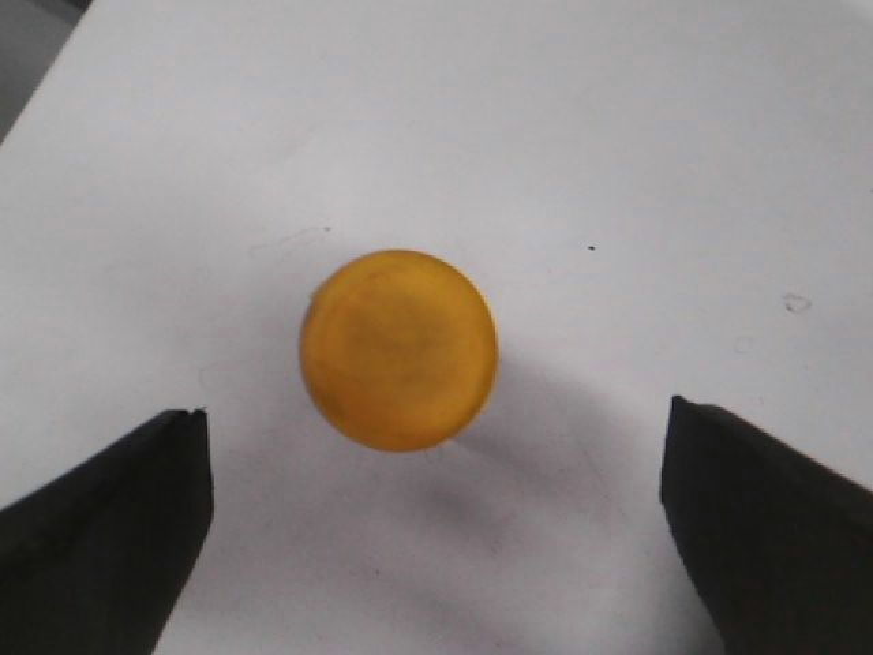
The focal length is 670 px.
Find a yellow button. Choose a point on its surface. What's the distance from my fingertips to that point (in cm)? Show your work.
Where the fingertips would meet: at (435, 491), depth ≈ 11.6 cm
Yellow button: at (398, 337), depth ≈ 12.7 cm
Forward = object depth - fingertip depth = 12.7 - 11.6 = 1.1 cm
Right of the fingertips ≈ -0.7 cm
Down from the fingertips ≈ -2.6 cm
Straight-line distance = √(forward² + right² + down²) = √(1.1² + (-0.7)² + (-2.6)²) = 2.9 cm
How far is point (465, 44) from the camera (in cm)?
21.1
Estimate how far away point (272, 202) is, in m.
0.199
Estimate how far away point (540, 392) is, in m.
0.207
